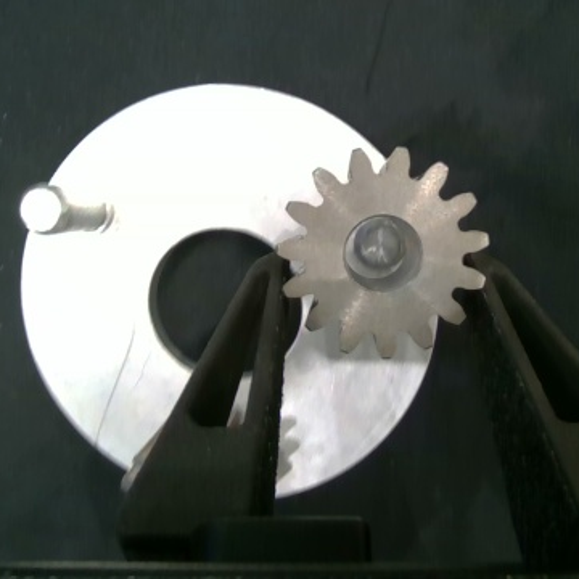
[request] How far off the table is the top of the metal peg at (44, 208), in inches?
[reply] 1.4
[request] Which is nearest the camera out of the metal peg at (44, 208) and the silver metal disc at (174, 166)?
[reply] metal peg
